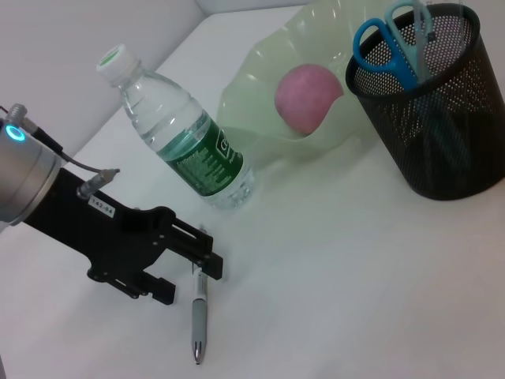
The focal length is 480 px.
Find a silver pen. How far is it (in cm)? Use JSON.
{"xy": [199, 331], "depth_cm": 38.2}
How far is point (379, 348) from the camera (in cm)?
29.5
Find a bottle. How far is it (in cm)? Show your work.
Pixel: (170, 121)
Opposite edges: (104, 56), (247, 198)
Size in pixels = √((247 - 104)² + (198 - 56)²) = 202 px
True size ≈ 18.0 cm
Distance from the camera = focal length · true size / size in pixels = 480 · 18.0 / 202 = 42.8 cm
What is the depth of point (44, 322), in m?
0.538
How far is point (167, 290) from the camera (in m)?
0.432
